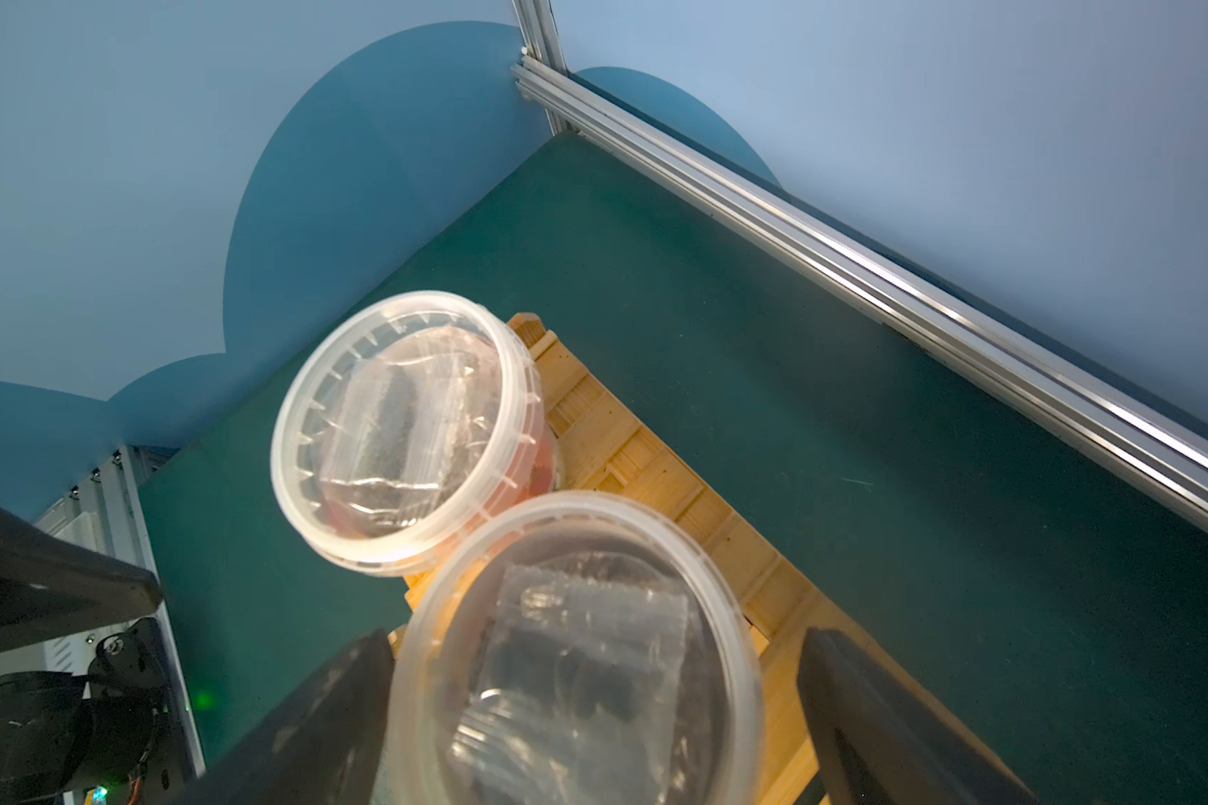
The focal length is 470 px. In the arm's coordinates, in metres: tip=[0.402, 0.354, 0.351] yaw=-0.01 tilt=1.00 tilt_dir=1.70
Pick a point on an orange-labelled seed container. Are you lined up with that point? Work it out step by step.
Orange-labelled seed container: at (580, 673)
Spot straight below the gripper: (593, 664)
Offset right in the image: about -0.001 m
Offset up in the image: about -0.001 m
Image right, in the arm's axes = (cos(yaw), sin(yaw)) = (cos(-0.01), sin(-0.01)) = (1.000, -0.010)
Image up, in the arm's axes = (-sin(yaw), cos(yaw)) = (0.010, 1.000)
Move = offset right * image right + offset up * image up = -0.001 * (1.000, -0.010) + (-0.001) * (0.010, 1.000) = (-0.001, -0.001) m
Target = tip + move = (0.402, 0.354) + (-0.001, -0.001) = (0.401, 0.353) m
Distance to move = sqrt((-0.001)^2 + (-0.001)^2) = 0.001 m
Lined up (within 0.02 m)? 0.001 < 0.02, so yes
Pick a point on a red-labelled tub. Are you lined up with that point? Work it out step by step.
Red-labelled tub: at (411, 432)
Spot straight below the gripper: (593, 664)
Offset right in the image: about -0.044 m
Offset up in the image: about 0.048 m
Image right, in the arm's axes = (cos(yaw), sin(yaw)) = (cos(-0.01), sin(-0.01)) = (1.000, -0.010)
Image up, in the arm's axes = (-sin(yaw), cos(yaw)) = (0.010, 1.000)
Move = offset right * image right + offset up * image up = -0.044 * (1.000, -0.010) + 0.048 * (0.010, 1.000) = (-0.044, 0.048) m
Target = tip + move = (0.402, 0.354) + (-0.044, 0.048) = (0.358, 0.402) m
Distance to move = sqrt((-0.044)^2 + 0.048^2) = 0.065 m
Lined up (within 0.02 m)? 0.065 >= 0.02, so no
